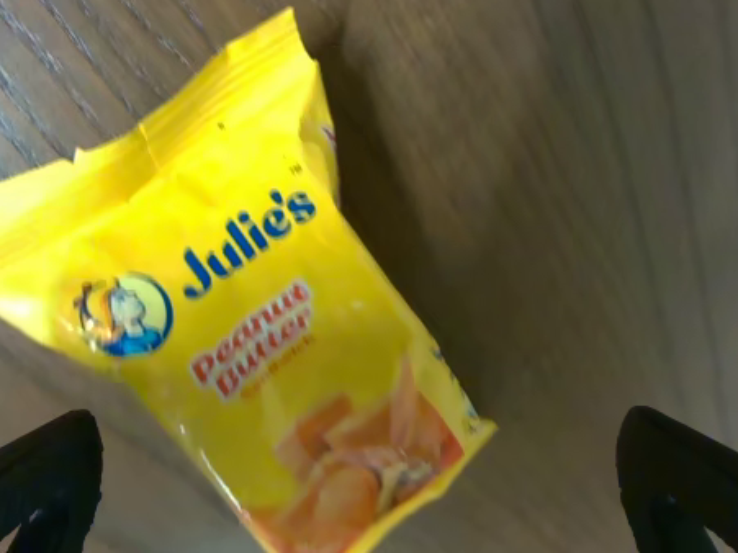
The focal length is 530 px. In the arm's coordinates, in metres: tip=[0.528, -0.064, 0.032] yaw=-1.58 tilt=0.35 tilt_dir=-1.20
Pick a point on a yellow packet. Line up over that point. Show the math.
Yellow packet: at (243, 341)
Where the gripper would land: (334, 419)
Error right in the image ~ -0.017 m
Error up in the image ~ 0.022 m
Image right, in the arm's axes = (cos(yaw), sin(yaw)) = (cos(-1.58), sin(-1.58)) = (-0.009, -1.000)
Image up, in the arm's axes = (-sin(yaw), cos(yaw)) = (1.000, -0.009)
Move = error right * image right + error up * image up = -0.017 * (-0.009, -1.000) + 0.022 * (1.000, -0.009) = (0.022, 0.017) m
New position = tip + move = (0.528, -0.064) + (0.022, 0.017) = (0.550, -0.047) m
Length of the move = sqrt(0.022**2 + 0.017**2) = 0.028 m
Lined up to begin with (within 0.02 m)? 0.028 >= 0.02, so no
